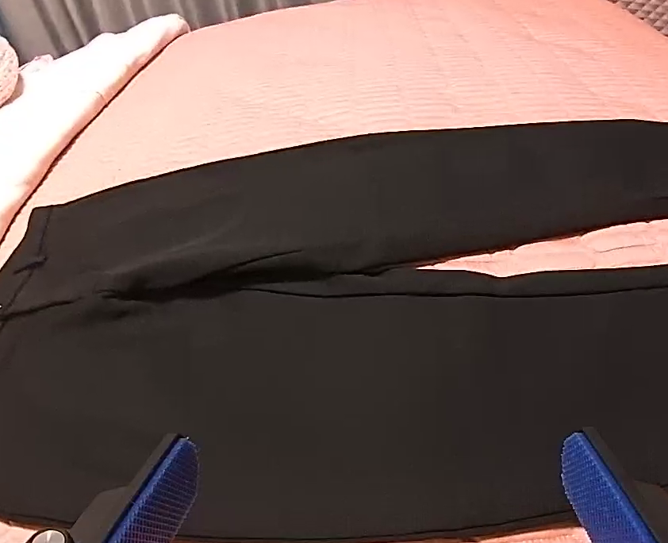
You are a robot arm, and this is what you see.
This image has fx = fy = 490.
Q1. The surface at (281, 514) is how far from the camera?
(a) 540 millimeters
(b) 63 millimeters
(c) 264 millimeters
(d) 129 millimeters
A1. (c)

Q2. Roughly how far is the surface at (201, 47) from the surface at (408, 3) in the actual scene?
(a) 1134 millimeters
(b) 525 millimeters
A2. (b)

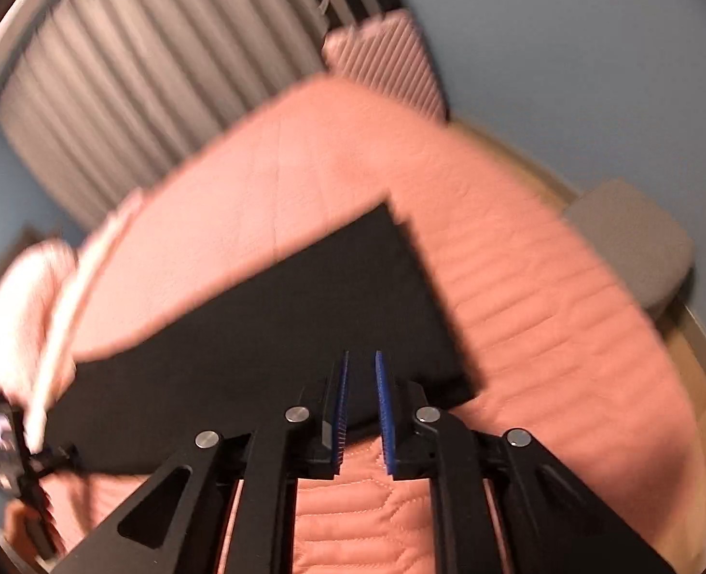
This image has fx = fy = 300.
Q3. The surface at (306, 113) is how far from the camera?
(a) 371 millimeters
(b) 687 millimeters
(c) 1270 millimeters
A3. (b)

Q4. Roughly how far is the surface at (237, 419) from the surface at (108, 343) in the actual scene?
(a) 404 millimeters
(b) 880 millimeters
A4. (a)

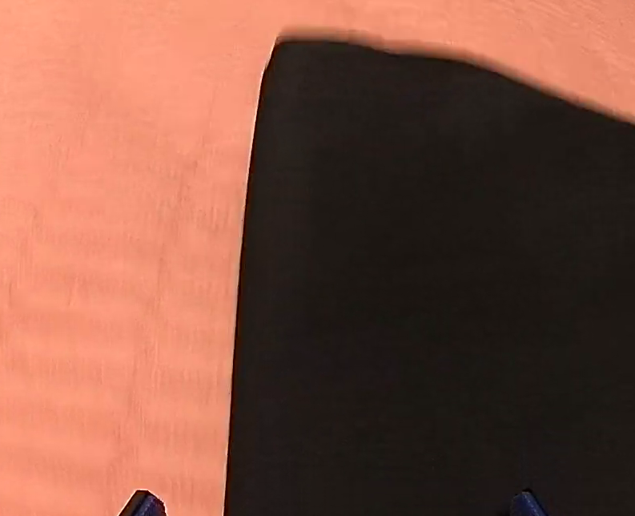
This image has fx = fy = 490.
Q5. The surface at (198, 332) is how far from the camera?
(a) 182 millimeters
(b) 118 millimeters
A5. (a)

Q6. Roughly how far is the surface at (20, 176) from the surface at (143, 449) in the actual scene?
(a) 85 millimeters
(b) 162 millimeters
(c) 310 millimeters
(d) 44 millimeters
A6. (b)

